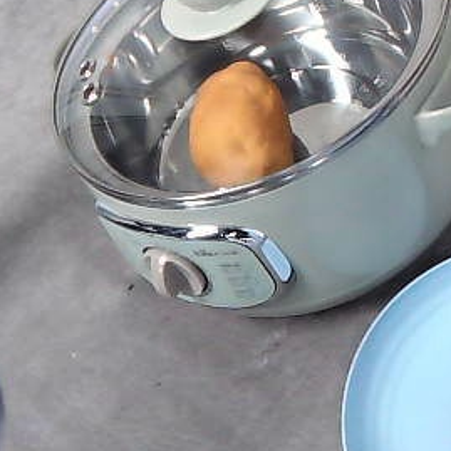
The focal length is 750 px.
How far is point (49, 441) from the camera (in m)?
0.493
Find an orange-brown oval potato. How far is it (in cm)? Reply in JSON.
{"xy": [238, 133], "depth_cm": 44.3}
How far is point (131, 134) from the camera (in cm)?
48.6
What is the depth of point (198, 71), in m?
0.517
